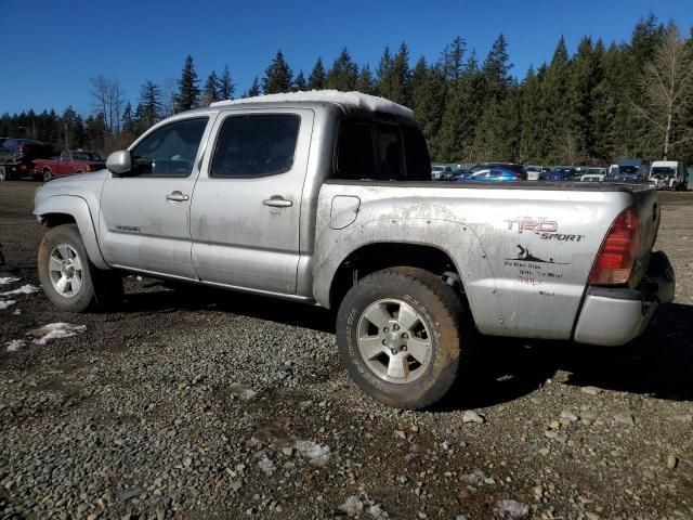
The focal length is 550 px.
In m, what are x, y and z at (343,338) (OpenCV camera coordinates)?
(-0.02, 0.51, 3.60)

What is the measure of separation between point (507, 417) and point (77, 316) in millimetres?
4012

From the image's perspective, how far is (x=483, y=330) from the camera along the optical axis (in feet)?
10.6

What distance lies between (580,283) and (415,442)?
4.07ft

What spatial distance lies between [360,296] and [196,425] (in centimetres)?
123

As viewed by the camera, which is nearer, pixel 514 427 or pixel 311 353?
pixel 514 427

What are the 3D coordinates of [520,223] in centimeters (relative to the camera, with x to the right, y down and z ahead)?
(94, -20, 299)

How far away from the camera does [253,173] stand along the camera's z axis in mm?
4152

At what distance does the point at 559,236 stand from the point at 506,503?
1351mm

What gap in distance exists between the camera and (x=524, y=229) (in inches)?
117

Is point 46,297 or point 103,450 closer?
point 103,450

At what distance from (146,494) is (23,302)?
3933 mm

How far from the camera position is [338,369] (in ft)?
13.4

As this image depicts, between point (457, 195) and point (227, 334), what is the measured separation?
99.8 inches

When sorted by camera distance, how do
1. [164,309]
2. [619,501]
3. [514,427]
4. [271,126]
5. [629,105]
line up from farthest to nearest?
1. [629,105]
2. [164,309]
3. [271,126]
4. [514,427]
5. [619,501]

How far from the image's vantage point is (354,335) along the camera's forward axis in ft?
11.7

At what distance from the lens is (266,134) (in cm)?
419

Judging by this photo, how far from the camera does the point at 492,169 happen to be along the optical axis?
122 feet

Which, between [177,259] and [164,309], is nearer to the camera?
[177,259]

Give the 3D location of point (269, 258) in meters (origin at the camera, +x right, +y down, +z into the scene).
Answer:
(-0.56, -0.01, 3.99)

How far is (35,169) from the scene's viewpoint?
28.4 meters

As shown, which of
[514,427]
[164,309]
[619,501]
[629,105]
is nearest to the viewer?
[619,501]

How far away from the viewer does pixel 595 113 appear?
7075cm
